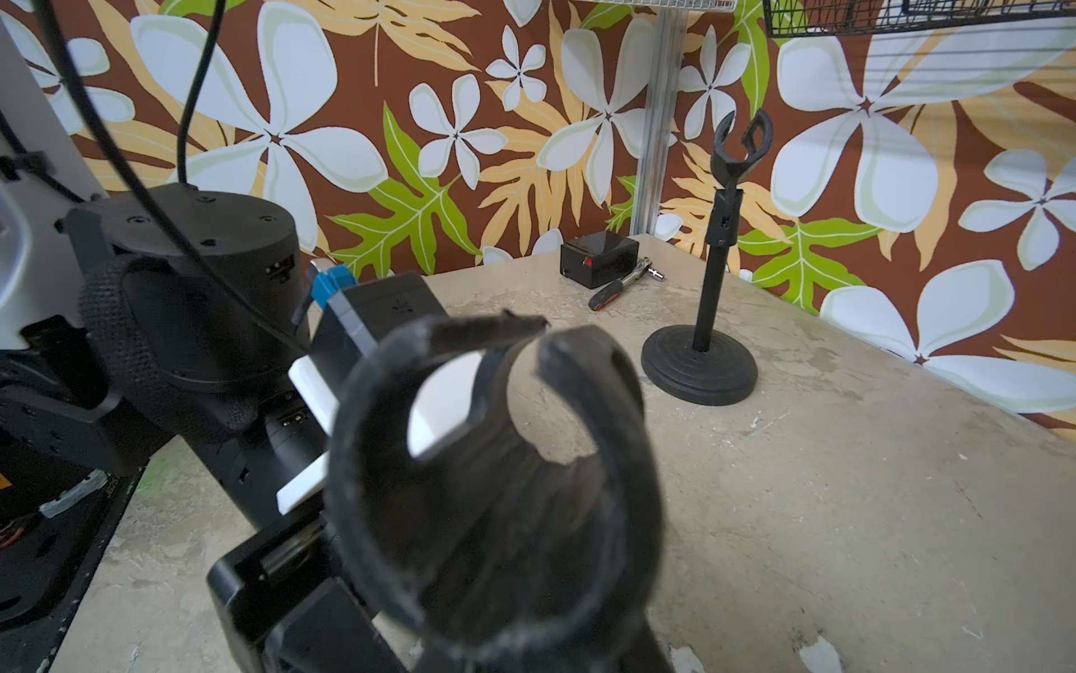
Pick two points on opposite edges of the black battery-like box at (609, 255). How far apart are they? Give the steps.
True span ~ 12.1 cm
Edge pixels: (560, 270), (637, 248)
Span in the image = sqrt((637 - 560)**2 + (270 - 248)**2) = 80 px
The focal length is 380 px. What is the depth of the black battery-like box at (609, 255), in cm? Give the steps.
Depth = focal length * true span / span in the image = 380 * 12.1 / 80 = 57.5 cm
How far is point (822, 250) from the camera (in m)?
0.499
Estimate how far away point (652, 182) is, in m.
0.726
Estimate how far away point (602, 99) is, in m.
0.637
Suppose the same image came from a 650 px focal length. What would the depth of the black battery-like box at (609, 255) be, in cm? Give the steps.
Depth = focal length * true span / span in the image = 650 * 12.1 / 80 = 98.3 cm
